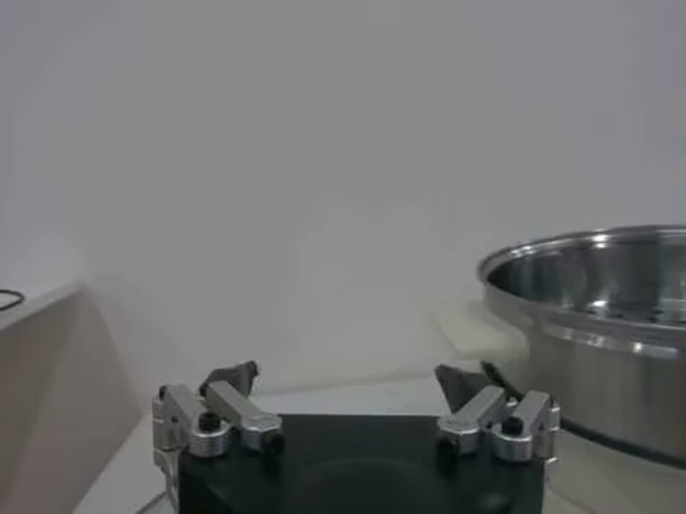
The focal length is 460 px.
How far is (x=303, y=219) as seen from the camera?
0.640 metres

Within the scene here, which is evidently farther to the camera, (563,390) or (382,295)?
(382,295)

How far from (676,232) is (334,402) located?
1.428 feet

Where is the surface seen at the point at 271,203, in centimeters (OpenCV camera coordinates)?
(-9.9, -7.4, 63.7)

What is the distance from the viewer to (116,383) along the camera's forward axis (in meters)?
0.684

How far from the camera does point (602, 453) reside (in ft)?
0.867

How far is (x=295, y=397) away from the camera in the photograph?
0.651 meters

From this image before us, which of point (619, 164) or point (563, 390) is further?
point (619, 164)

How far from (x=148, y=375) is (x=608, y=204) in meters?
0.698

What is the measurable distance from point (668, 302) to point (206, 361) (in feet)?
1.874

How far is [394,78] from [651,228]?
351 mm

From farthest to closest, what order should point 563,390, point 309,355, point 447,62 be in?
1. point 309,355
2. point 447,62
3. point 563,390

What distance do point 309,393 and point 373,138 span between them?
1.205ft

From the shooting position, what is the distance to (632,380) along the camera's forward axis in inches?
9.53

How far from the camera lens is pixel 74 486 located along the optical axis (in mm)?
719

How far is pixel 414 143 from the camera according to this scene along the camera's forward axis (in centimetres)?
62.2

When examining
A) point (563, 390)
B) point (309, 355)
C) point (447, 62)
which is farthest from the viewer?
point (309, 355)

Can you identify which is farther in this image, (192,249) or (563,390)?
(192,249)

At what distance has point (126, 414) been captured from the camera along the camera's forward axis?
2.271ft

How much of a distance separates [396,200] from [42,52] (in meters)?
0.526

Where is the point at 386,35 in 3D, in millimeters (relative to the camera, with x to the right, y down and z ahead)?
(56, -289, 603)

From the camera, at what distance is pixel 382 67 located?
0.609m

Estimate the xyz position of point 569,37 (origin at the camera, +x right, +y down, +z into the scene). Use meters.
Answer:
(0.291, -0.283, 0.596)
